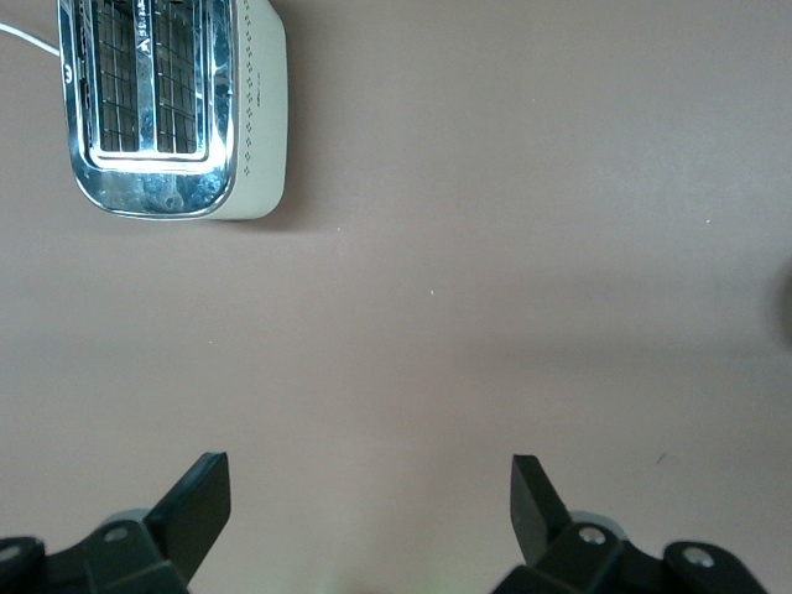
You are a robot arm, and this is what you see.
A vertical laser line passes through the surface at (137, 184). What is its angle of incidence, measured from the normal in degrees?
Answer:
1 deg
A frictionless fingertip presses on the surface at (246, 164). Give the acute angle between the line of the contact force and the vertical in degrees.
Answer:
89 deg
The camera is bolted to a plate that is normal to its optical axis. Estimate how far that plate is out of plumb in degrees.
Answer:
80 deg
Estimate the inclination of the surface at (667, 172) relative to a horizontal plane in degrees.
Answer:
0 deg
